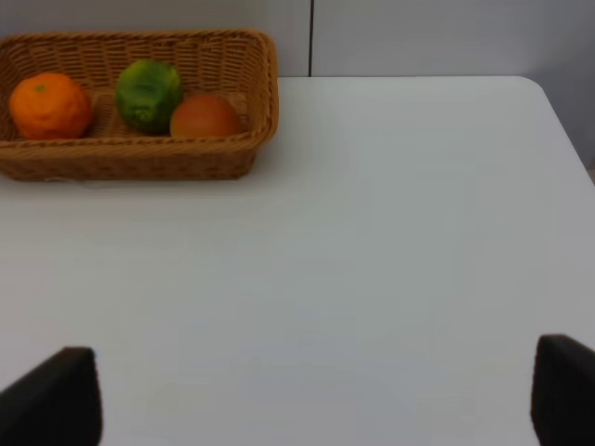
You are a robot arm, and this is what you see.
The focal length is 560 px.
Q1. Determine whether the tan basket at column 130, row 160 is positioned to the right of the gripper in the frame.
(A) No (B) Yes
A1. (A) No

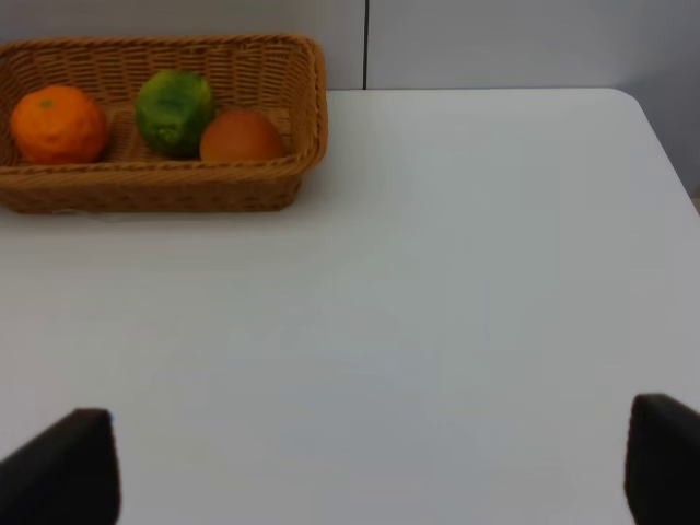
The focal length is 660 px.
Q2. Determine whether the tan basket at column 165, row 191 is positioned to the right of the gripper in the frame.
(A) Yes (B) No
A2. (B) No

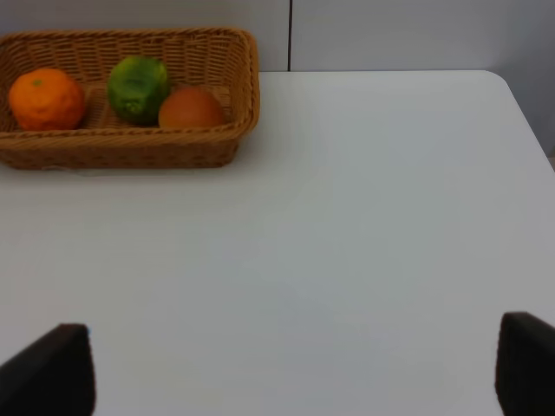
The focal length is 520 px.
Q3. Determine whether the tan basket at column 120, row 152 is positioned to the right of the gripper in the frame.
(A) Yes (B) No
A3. (B) No

